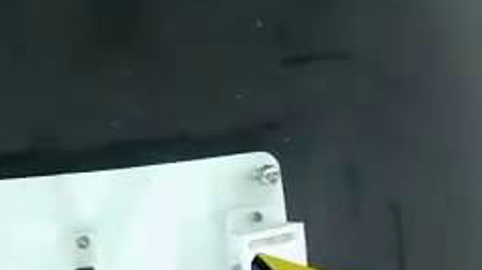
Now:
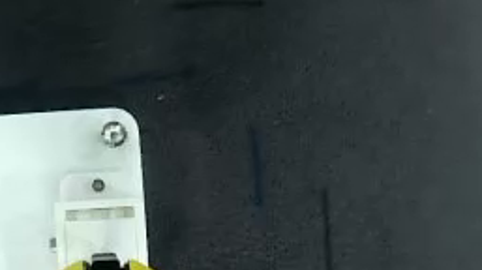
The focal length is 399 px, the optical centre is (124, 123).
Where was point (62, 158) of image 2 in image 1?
[227, 197]
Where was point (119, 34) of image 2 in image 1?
[255, 90]
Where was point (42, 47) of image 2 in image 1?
[195, 102]
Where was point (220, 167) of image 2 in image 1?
[333, 194]
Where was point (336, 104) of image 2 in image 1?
[402, 138]
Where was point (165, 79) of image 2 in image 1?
[292, 128]
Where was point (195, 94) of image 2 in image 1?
[313, 138]
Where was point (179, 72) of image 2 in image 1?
[301, 121]
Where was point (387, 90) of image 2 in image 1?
[433, 124]
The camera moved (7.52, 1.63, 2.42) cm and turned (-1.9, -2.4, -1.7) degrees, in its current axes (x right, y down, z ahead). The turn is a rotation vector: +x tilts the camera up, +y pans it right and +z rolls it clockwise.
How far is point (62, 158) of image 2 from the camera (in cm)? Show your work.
Same point in image 1: (227, 197)
Lens distortion: small
With the camera's turn undone = (227, 197) rotated by (1.9, 2.4, 1.7) degrees = (242, 187)
Shift in x = 242 − 62 = 180 px
Pixels from centre = 242 − 124 = 118 px
Depth = (focal length × move right − pixels from centre × move ahead) ÷ shift = (399 × 7.52 − 118 × 2.42) ÷ 180 = (3000.48 − 285.56) ÷ 180 = 2714.92 ÷ 180 = 15.1 cm
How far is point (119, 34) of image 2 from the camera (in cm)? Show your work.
Same point in image 1: (255, 90)
Lens distortion: too large to triangulate
Estimated depth ≈ 16.1 cm
